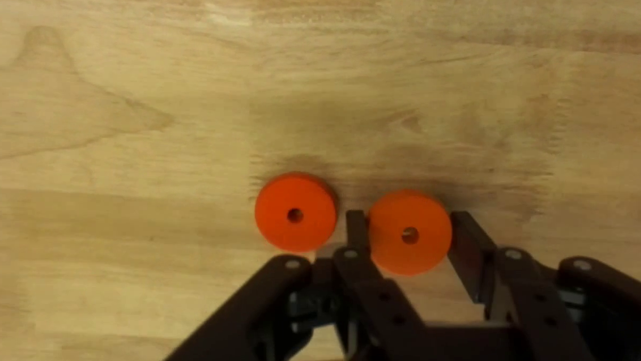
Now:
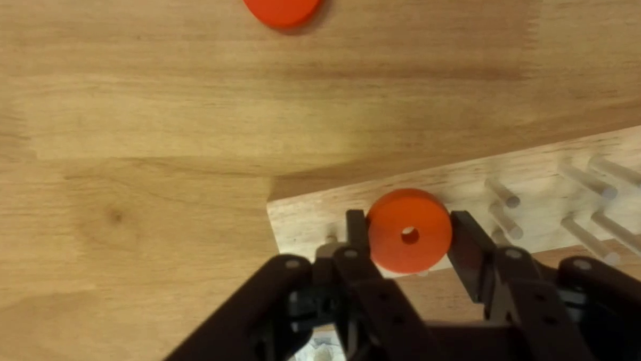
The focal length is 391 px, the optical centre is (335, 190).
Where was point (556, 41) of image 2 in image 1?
hidden
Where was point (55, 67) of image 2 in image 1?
[64, 256]
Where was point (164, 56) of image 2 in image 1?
[174, 256]
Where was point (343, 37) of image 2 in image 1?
hidden
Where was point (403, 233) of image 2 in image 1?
moved
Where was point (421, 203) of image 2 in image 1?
moved
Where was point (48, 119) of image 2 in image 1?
[50, 298]
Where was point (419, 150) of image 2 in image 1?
hidden
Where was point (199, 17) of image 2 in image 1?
[211, 229]
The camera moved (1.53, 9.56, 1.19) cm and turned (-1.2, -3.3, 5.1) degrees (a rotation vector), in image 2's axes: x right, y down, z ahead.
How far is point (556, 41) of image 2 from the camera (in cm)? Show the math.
Same point in image 1: hidden, so can't triangulate
Depth by eye ~ 17.2 cm
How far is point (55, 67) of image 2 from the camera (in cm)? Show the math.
Same point in image 1: (64, 256)
Lens distortion: small
Corrected for the turn = (64, 256) rotated by (1.2, 3.3, -5.1) degrees = (103, 267)
Disparity in y = 267 - 67 = 200 px
Pixels from centre = 267 - 190 = 77 px
Depth = (focal length * move down - pixels from centre * move ahead) / disparity = (391 * 9.56 - 77 * 1.19) / 200 = (3737.96 - 91.63) / 200 = 3646.33 / 200 = 18.2 cm
